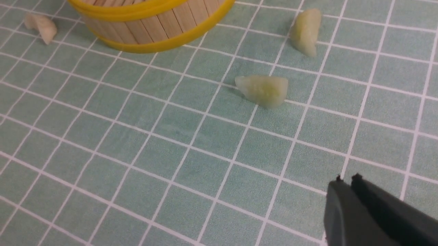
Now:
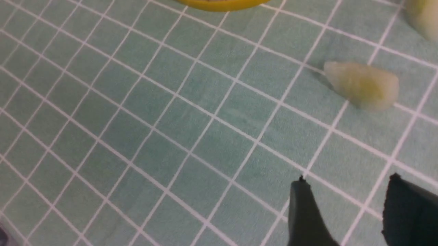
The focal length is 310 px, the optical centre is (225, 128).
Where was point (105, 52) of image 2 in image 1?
[46, 96]
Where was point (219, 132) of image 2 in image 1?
[156, 145]
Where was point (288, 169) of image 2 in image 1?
[218, 163]
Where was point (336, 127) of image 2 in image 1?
[251, 125]
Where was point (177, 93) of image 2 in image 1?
[115, 120]
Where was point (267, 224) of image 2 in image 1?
[205, 211]
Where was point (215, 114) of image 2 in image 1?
[151, 132]
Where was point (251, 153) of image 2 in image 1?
[186, 157]
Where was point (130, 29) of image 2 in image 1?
[70, 74]
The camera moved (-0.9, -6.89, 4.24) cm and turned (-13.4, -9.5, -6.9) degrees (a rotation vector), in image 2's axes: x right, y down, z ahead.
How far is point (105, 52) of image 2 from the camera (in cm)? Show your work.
In image 1: (46, 96)
Lens distortion: small
Corrected for the turn = (46, 96) rotated by (13.4, 9.5, 6.9) degrees = (110, 7)
Shift in y = 7 - 52 = -45 px
Pixels from centre = 7 - 128 = -121 px
Depth = (focal length · move down - pixels from centre · move ahead) / shift = (310 · (-6.89) - (-121) · 4.24) / (-45) = (-2135.9 - (-513.04)) / (-45) = -1622.86 / (-45) = 36.1 cm
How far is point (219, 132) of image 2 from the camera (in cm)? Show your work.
In image 1: (156, 145)
Lens distortion: small
Corrected for the turn = (156, 145) rotated by (13.4, 9.5, 6.9) degrees = (211, 67)
Shift in y = 67 - 132 = -65 px
Pixels from centre = 67 - 128 = -61 px
Depth = (focal length · move down - pixels from centre · move ahead) / shift = (310 · (-6.89) - (-61) · 4.24) / (-65) = (-2135.9 - (-258.64)) / (-65) = -1877.26 / (-65) = 28.9 cm
